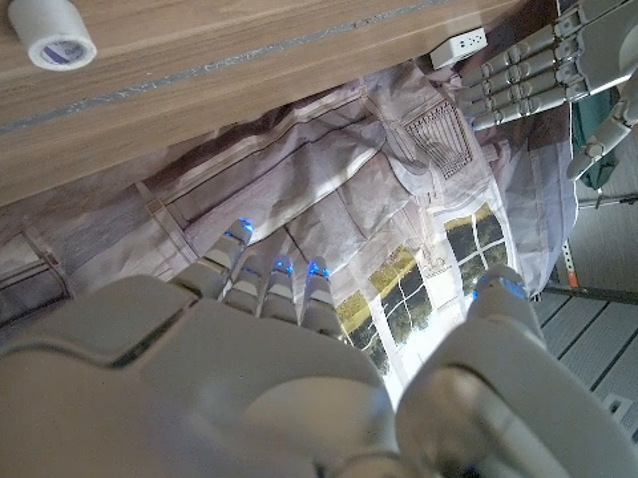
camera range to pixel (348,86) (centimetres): 77.3
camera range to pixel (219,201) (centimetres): 59.3
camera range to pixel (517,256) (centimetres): 99.6
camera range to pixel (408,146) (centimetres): 81.9
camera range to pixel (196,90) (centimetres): 42.2
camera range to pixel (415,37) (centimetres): 67.3
